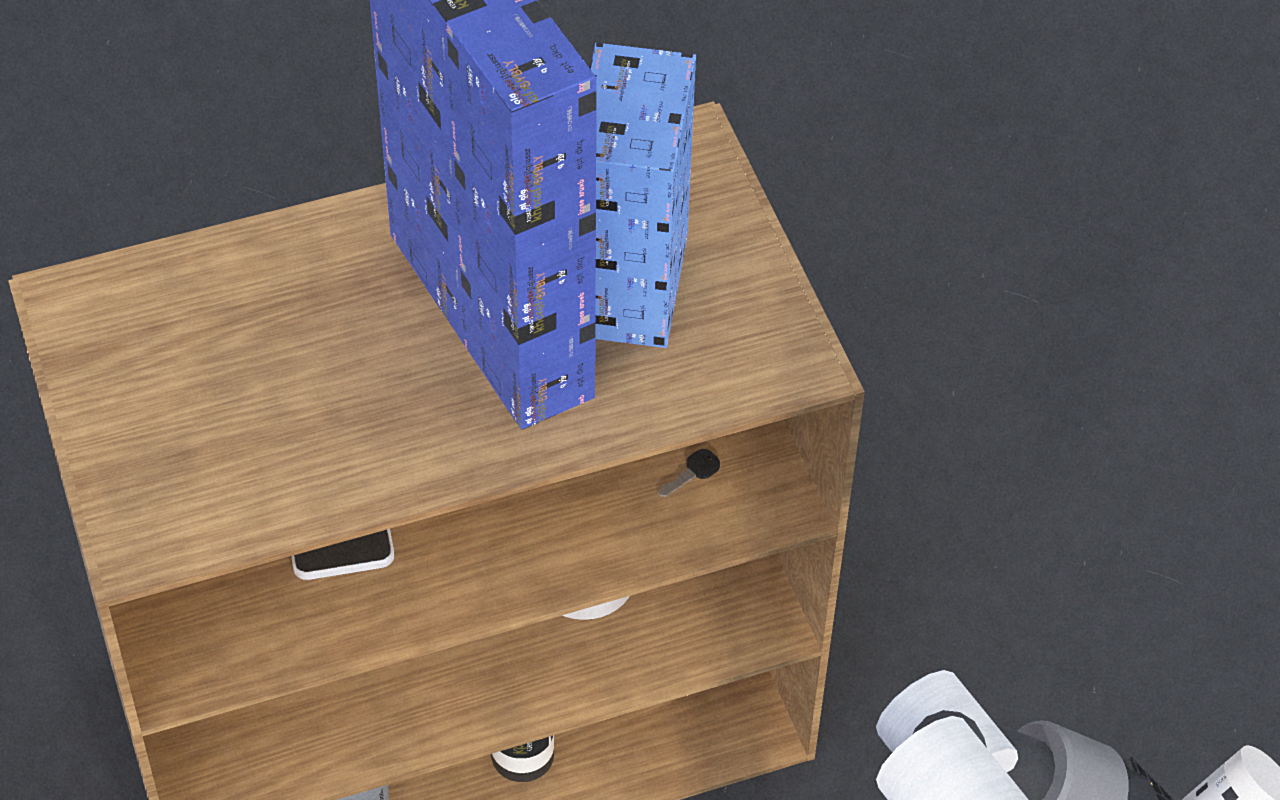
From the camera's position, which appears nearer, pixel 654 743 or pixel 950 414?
pixel 654 743

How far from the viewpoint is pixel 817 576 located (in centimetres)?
195.8

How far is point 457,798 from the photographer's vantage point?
210.1 cm

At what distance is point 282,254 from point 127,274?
10.3 centimetres

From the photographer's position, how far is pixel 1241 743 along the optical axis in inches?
84.58

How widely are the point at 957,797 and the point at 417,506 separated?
0.439 metres

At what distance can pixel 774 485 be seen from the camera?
1.898m

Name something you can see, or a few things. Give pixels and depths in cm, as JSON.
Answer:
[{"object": "box", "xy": [495, 187], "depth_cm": 157.1}]

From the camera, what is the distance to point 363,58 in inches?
101.77

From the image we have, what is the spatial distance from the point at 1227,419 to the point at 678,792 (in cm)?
60.7

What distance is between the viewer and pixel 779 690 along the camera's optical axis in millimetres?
2159

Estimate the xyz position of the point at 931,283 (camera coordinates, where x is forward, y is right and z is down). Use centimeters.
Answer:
(242.8, 26.2, -10.5)

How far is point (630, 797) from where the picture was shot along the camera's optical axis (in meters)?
2.104

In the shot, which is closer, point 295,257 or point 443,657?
point 295,257

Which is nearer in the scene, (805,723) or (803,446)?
(803,446)

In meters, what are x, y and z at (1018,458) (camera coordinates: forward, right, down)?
(2.313, 0.324, 0.050)

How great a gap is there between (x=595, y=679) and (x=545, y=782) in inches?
6.39

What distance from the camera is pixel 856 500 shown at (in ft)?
7.494
